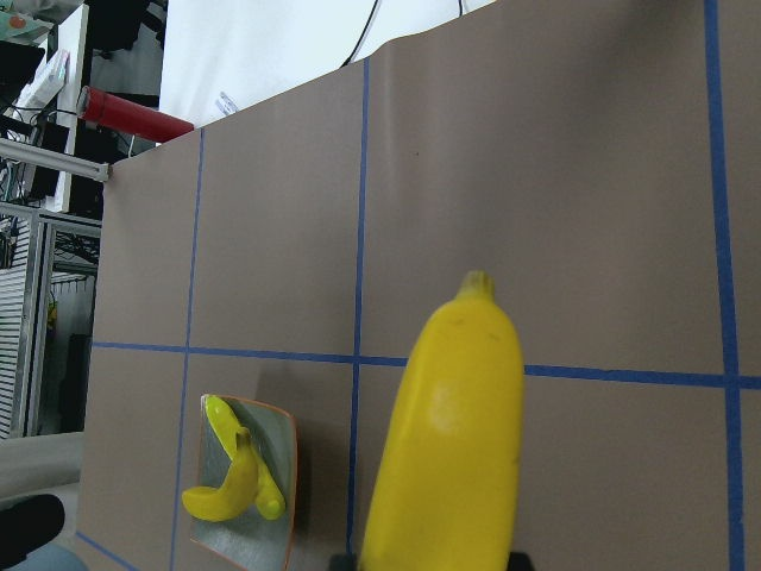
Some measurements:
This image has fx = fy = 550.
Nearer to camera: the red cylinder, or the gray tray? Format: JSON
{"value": "gray tray"}
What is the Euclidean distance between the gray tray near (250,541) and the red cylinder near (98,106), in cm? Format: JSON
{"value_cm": 86}
